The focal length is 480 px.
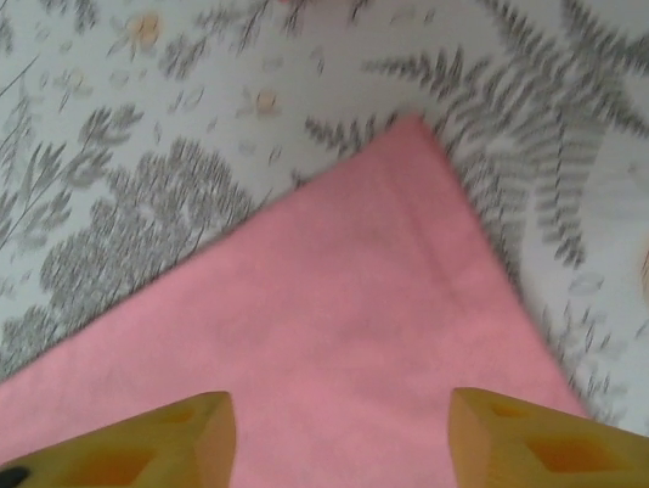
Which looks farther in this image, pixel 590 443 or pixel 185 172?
pixel 185 172

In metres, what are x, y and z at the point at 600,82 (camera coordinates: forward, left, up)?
(0.146, -0.088, 0.051)

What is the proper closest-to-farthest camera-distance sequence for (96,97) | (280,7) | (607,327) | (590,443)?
(590,443), (607,327), (280,7), (96,97)

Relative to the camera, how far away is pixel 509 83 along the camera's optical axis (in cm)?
15.4

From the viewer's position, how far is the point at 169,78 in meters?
0.194

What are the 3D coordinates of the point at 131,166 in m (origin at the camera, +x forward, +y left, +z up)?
(0.200, 0.081, 0.033)

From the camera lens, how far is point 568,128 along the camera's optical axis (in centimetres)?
14.9

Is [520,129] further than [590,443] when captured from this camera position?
Yes

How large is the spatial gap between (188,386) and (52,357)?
0.070 meters

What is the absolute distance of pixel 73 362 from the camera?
0.208 meters

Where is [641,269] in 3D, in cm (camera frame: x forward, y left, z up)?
(14.2, -9.7, -0.8)

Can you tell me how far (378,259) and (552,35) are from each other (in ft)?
0.307

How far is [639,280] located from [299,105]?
0.421ft

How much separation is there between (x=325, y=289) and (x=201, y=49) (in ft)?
0.356

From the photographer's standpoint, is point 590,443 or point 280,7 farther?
point 280,7

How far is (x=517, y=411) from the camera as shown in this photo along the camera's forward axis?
79mm

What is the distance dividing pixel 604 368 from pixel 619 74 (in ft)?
0.302

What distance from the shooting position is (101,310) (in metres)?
0.204

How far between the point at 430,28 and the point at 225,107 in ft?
0.271

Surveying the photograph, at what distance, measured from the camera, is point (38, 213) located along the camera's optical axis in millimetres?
215

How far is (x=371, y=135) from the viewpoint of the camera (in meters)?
0.168

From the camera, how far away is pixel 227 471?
0.298ft

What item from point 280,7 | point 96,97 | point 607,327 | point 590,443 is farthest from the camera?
point 96,97
